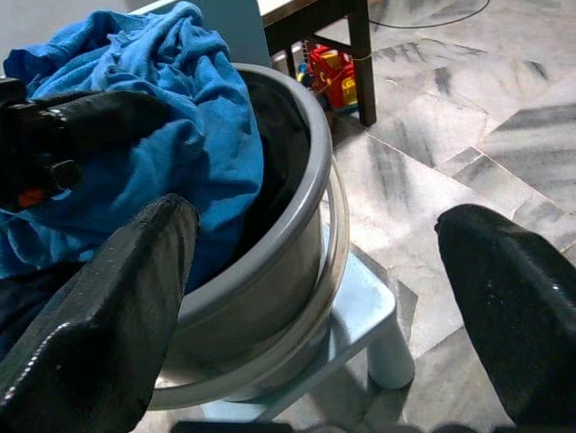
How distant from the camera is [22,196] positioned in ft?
0.618

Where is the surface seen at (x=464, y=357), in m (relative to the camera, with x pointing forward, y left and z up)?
(0.721, -0.336, -0.267)

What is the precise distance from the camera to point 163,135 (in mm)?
243

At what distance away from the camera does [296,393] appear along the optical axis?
1.664ft

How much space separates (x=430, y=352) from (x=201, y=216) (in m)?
0.647

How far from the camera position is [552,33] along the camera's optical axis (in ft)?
4.136

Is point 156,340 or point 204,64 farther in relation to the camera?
point 204,64

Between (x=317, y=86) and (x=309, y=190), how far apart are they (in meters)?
1.085

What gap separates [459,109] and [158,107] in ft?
3.594

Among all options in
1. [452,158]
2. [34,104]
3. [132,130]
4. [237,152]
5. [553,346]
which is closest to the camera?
[553,346]

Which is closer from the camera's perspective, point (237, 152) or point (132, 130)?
point (132, 130)

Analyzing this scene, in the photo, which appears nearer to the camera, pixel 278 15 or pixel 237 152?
pixel 237 152

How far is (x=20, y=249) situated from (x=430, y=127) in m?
1.088

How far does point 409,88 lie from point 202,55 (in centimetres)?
108.4

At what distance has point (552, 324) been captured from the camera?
61 millimetres

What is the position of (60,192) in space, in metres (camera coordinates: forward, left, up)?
(0.200, 0.121, 0.013)

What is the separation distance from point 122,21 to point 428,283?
2.408 ft

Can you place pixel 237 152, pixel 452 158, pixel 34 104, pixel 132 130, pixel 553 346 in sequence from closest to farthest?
pixel 553 346, pixel 34 104, pixel 132 130, pixel 237 152, pixel 452 158

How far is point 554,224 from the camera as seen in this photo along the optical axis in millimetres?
842

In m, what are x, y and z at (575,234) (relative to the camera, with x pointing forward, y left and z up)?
(0.817, -0.623, -0.040)

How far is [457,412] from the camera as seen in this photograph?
67.3 centimetres

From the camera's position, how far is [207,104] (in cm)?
28.6

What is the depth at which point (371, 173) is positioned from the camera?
1.047 metres
